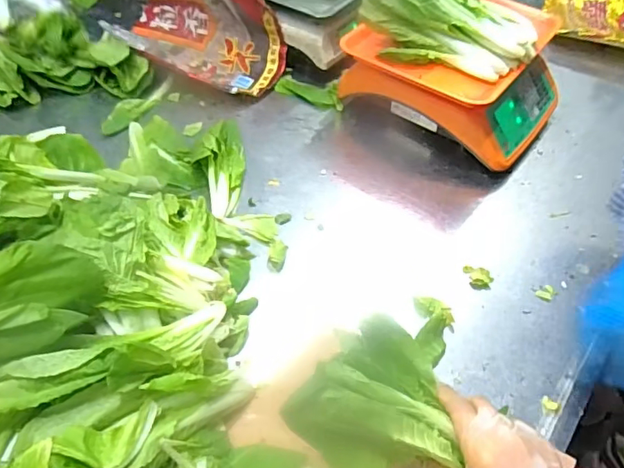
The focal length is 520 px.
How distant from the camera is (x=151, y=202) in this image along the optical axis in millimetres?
623

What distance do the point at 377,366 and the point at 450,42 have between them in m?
0.48

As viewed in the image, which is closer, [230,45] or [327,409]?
[327,409]

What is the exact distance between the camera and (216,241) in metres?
0.60

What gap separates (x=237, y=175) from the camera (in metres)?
0.70

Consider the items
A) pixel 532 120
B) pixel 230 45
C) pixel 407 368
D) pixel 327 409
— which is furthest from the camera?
pixel 230 45

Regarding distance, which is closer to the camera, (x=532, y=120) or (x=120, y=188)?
(x=120, y=188)

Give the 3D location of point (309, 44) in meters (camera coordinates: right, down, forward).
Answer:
(-0.003, -0.296, 0.833)

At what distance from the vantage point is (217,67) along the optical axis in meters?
0.88

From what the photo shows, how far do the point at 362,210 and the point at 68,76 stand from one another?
1.620ft

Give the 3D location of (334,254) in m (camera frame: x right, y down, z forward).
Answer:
(0.029, 0.027, 0.652)

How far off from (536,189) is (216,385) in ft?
1.70

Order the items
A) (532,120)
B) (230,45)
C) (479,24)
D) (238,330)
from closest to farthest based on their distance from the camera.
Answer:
(238,330)
(479,24)
(532,120)
(230,45)

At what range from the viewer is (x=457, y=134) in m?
0.71

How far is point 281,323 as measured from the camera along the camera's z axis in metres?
0.59

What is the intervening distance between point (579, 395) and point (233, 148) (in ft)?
1.72

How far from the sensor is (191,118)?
80.9cm

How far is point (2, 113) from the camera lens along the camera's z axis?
795mm

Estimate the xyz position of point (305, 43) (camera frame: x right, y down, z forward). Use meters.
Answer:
(-0.009, -0.298, 0.836)

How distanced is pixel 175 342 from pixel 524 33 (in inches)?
22.94

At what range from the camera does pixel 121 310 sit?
48.2 cm

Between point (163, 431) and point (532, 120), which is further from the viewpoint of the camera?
point (532, 120)

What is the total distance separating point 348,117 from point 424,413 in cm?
55.5
